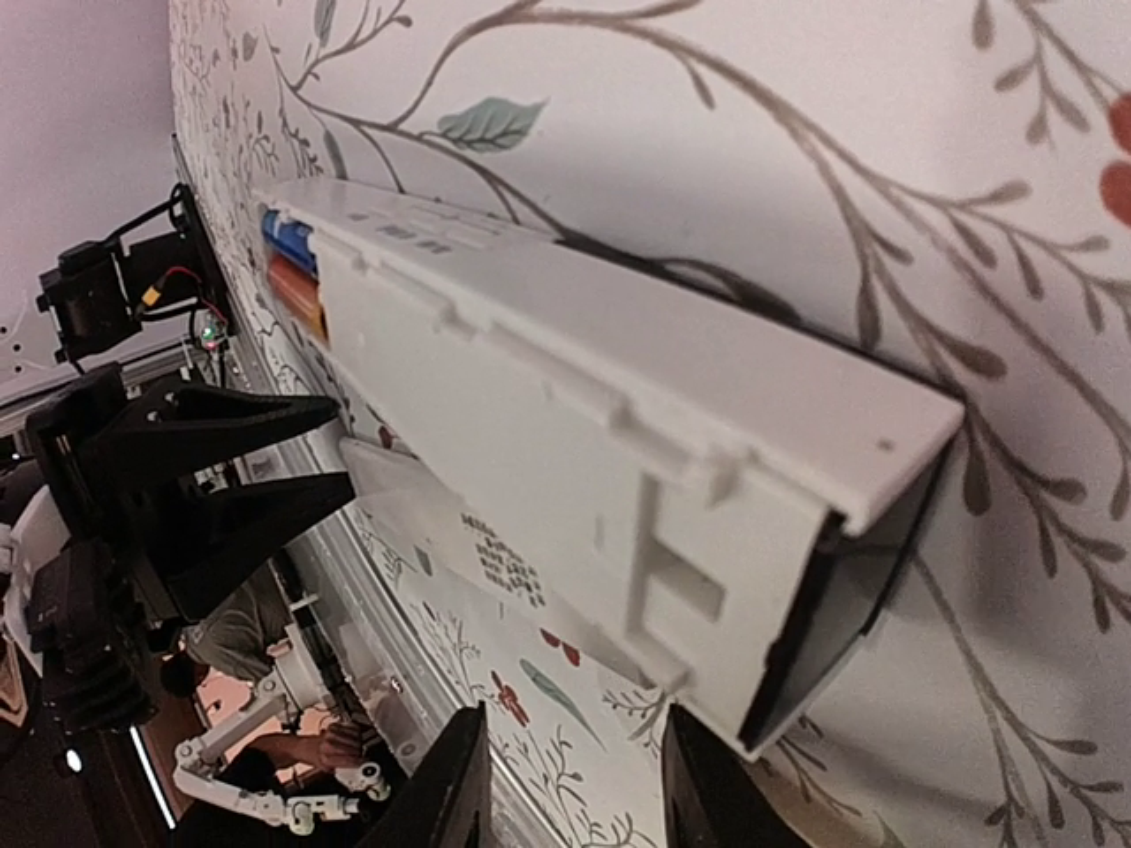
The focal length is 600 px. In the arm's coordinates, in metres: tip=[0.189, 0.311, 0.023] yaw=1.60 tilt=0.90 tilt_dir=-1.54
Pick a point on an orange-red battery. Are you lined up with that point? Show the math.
Orange-red battery: pixel (292, 283)
Spot straight below the gripper: (638, 688)
Gap right in the picture ≈ -0.076 m
Gap up in the picture ≈ 0.066 m
Picture right, in the arm's axes = (cos(yaw), sin(yaw)) = (cos(1.60), sin(1.60)) = (-0.029, 1.000)
Picture up, in the arm's axes = (-sin(yaw), cos(yaw)) = (-1.000, -0.029)
Move = gap right × picture right + gap up × picture up = -0.076 × (-0.029, 1.000) + 0.066 × (-1.000, -0.029) = (-0.064, -0.078) m
Target = tip + move = (0.189, 0.311) + (-0.064, -0.078) = (0.125, 0.233) m
Length of the move = √((-0.064)² + (-0.078)²) = 0.101 m
Lined up (within 0.02 m)? 0.101 ≥ 0.02, so no
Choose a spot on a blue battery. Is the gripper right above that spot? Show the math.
Blue battery: pixel (288, 237)
Spot straight below the gripper: (638, 688)
Gap right in the picture ≈ -0.075 m
Gap up in the picture ≈ 0.076 m
Picture right, in the arm's axes = (cos(yaw), sin(yaw)) = (cos(1.60), sin(1.60)) = (-0.029, 1.000)
Picture up, in the arm's axes = (-sin(yaw), cos(yaw)) = (-1.000, -0.029)
Move = gap right × picture right + gap up × picture up = -0.075 × (-0.029, 1.000) + 0.076 × (-1.000, -0.029) = (-0.074, -0.077) m
Target = tip + move = (0.189, 0.311) + (-0.074, -0.077) = (0.115, 0.234) m
Length of the move = √((-0.074)² + (-0.077)²) = 0.107 m
Lined up (within 0.02 m)? 0.107 ≥ 0.02, so no
